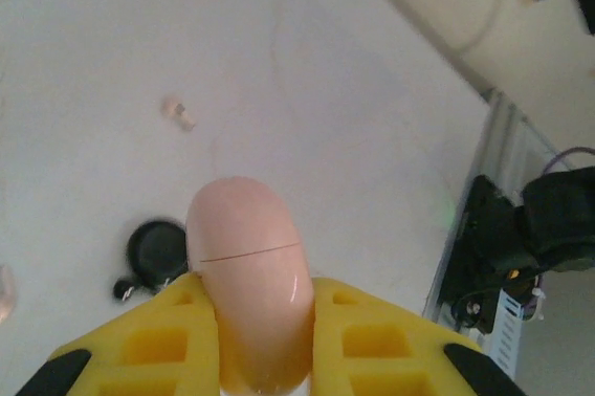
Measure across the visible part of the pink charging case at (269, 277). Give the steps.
True span ≈ 1.9 cm
Edge pixels: (214, 305), (306, 259)
Span in pixels = √((306 − 214)² + (305 − 259)²) = 103 px
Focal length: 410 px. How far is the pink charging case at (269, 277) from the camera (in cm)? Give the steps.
Depth = focal length × true span ÷ span in pixels = 410 × 1.9 ÷ 103 = 7.6 cm
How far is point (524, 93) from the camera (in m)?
0.66
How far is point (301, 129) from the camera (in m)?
0.43
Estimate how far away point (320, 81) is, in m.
0.47
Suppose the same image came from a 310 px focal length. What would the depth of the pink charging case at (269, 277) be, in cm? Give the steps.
Depth = focal length × true span ÷ span in pixels = 310 × 1.9 ÷ 103 = 5.7 cm
